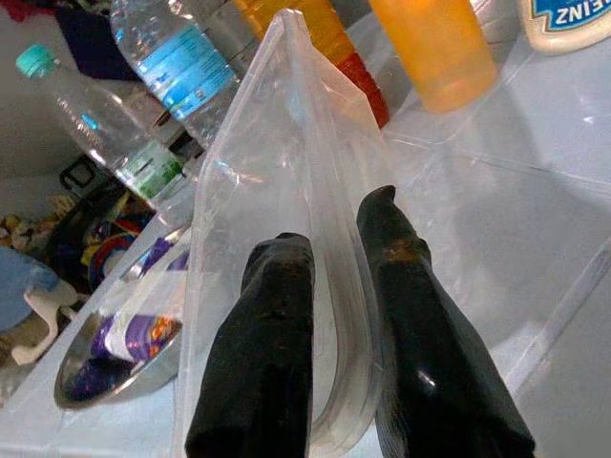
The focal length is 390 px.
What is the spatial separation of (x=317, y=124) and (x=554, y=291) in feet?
0.327

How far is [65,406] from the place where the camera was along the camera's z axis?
244 millimetres

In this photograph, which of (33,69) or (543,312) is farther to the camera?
(33,69)

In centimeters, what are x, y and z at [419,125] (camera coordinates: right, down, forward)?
(8.1, -7.1, 27.6)

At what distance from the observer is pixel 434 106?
27.0 centimetres

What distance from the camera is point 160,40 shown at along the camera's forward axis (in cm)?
29.2

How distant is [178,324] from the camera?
213mm

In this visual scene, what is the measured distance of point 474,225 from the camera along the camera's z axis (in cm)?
17.6

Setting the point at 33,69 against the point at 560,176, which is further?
the point at 33,69

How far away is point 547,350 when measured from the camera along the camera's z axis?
0.120 meters

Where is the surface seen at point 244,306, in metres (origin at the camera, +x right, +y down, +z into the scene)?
(-0.011, 0.015, 0.068)

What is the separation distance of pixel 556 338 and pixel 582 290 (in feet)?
0.065

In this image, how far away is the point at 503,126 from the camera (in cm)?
21.6

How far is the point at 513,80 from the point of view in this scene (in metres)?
0.240

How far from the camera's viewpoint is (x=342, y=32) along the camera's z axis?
0.271 m

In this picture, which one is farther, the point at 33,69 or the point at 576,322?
the point at 33,69

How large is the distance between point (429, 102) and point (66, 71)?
31.2 cm

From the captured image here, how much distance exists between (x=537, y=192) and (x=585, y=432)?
0.099 m

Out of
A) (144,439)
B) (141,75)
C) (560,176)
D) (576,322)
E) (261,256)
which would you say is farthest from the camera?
(141,75)

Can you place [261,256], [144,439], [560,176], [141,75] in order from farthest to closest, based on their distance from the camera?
1. [141,75]
2. [144,439]
3. [560,176]
4. [261,256]

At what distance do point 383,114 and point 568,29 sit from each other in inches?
4.93

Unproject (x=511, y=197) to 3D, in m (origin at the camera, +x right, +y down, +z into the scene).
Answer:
(0.093, -0.012, 0.174)

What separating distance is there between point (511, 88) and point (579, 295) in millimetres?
158
